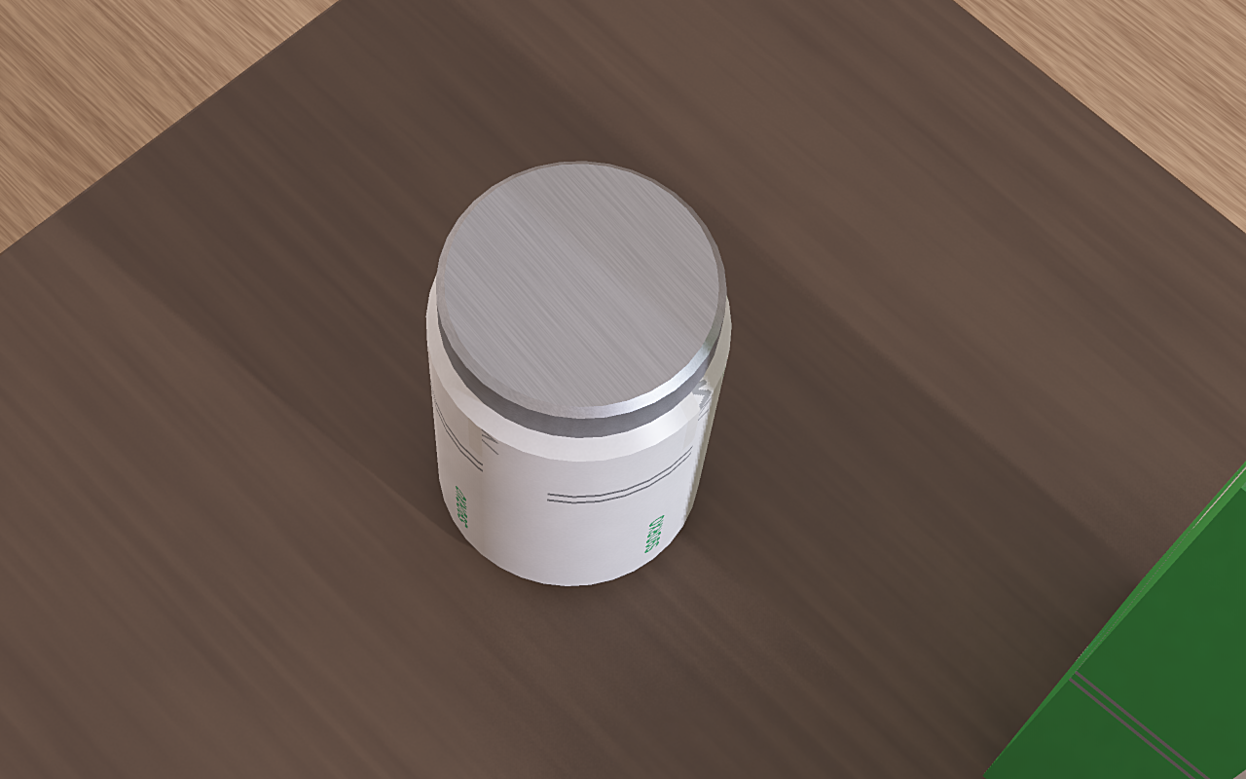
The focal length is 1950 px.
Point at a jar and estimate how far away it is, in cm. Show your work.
Position in the image: (575, 369)
Endpoints: (431, 385), (726, 360)
Apparent span = √((726 − 431)² + (385 − 360)²) = 296 px
Real span ≈ 7.1 cm
Depth = focal length × real span ÷ apparent span = 1950 × 7.1 ÷ 296 = 46.8 cm
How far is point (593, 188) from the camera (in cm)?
46.4
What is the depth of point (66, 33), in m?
1.644
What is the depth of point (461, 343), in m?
0.445
